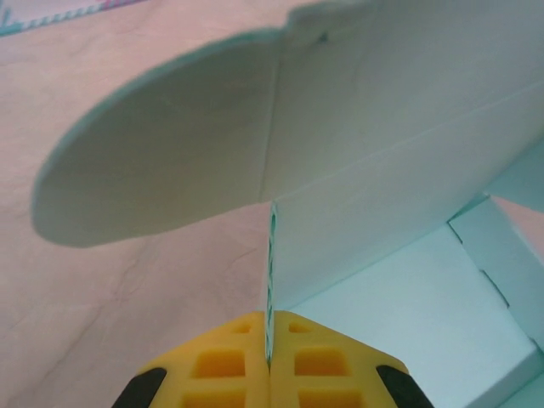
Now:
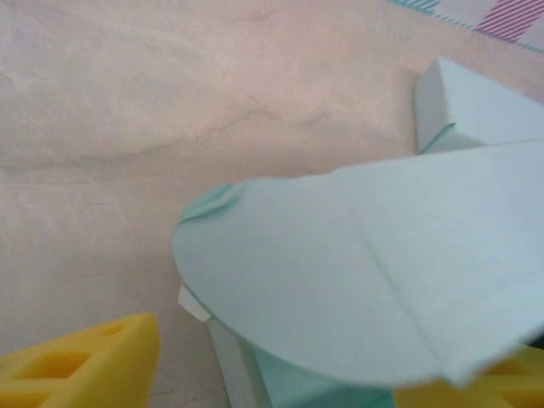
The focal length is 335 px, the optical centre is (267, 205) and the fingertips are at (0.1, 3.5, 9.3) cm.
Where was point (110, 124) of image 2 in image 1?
[20, 340]
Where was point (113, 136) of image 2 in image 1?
[29, 352]
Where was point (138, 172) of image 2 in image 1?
[74, 377]
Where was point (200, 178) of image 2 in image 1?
[137, 339]
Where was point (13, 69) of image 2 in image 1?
out of view
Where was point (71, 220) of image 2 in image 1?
out of view
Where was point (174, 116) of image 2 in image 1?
[83, 284]
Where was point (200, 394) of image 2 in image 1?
out of view
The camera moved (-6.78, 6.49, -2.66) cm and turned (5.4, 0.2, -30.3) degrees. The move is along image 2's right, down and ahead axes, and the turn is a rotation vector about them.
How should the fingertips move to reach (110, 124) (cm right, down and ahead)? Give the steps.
Same point in image 1: (20, 340)
Lens distortion: small
Without the rotation = (20, 340) rotated by (-5.4, -0.2, 30.3) degrees = (-31, 227)
Disparity in x = -31 - 110 = -141 px
Pixels from centre = -31 - 267 = -298 px
Depth = (focal length * move right - pixels from centre * move ahead) / disparity = (335 * (-6.78) - (-298) * (-2.66)) / (-141) = (-2271.3 - 792.68) / (-141) = -3063.98 / (-141) = 21.7 cm
Right of the camera = (x - centre x) * depth / focal length = (110 - 267) * 21.7 / 335 = -10.2 cm
Down from the camera = (y - centre y) * depth / focal length = (124 - 205) * 21.7 / 335 = -5.2 cm
From the fingertips = (right, down, depth) - fingertips = (-10.2, -5.2, 21.7) - (0.1, 3.5, 9.3) = (-10.3, -8.7, 12.4) cm
Is that point where the fingertips would close? no
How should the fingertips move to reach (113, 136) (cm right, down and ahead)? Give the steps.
Same point in image 1: (29, 352)
Lens distortion: small
Without the rotation = (29, 352) rotated by (-5.4, -0.2, 30.3) degrees = (-30, 242)
Disparity in x = -30 - 113 = -143 px
Pixels from centre = -30 - 267 = -297 px
Depth = (focal length * move right - pixels from centre * move ahead) / disparity = (335 * (-6.78) - (-297) * (-2.66)) / (-143) = (-2271.3 - 790.02) / (-143) = -3061.32 / (-143) = 21.4 cm
Right of the camera = (x - centre x) * depth / focal length = (113 - 267) * 21.4 / 335 = -9.8 cm
Down from the camera = (y - centre y) * depth / focal length = (136 - 205) * 21.4 / 335 = -4.4 cm
From the fingertips = (right, down, depth) - fingertips = (-9.8, -4.4, 21.4) - (0.1, 3.5, 9.3) = (-9.9, -7.9, 12.1) cm
Is that point where the fingertips would close? no
